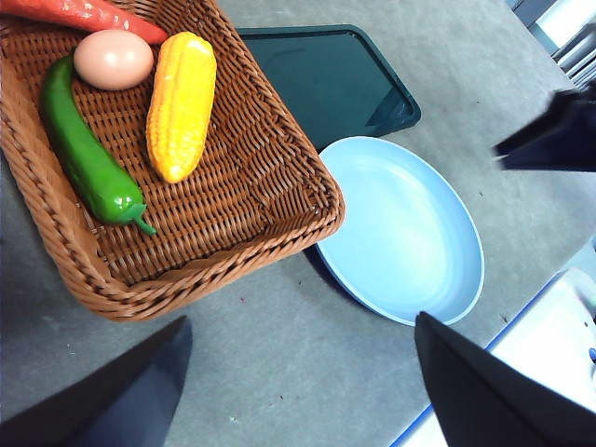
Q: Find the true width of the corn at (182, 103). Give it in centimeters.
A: 4.3 centimeters
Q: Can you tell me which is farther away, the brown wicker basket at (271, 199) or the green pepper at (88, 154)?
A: the brown wicker basket
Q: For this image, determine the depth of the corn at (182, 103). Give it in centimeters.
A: 30.9 centimeters
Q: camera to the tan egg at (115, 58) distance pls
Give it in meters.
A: 0.316 meters
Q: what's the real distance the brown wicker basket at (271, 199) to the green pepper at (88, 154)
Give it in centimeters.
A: 13.8 centimeters
